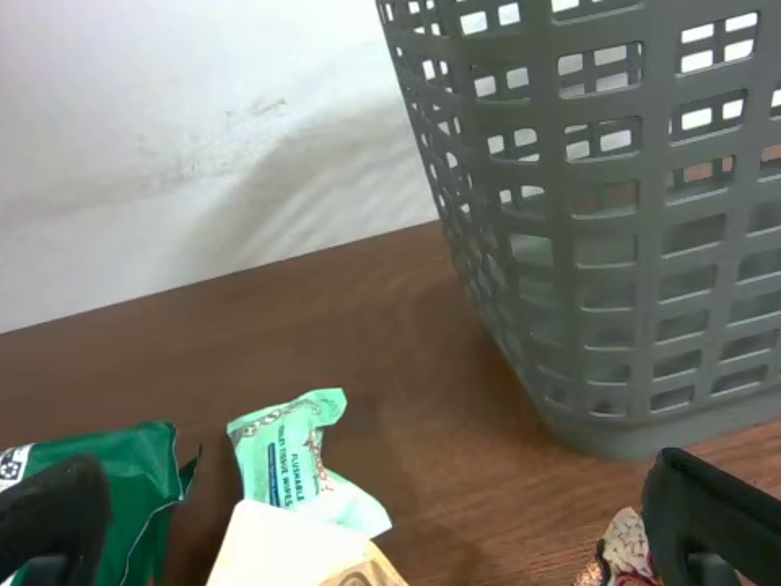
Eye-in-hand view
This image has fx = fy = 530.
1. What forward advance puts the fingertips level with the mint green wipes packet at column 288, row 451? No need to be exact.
That'd be 6 in.
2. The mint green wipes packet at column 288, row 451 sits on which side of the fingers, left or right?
Left, I think.
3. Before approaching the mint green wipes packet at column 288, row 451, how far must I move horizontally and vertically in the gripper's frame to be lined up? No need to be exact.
It's 2 in left and 5 in down in the gripper's frame.
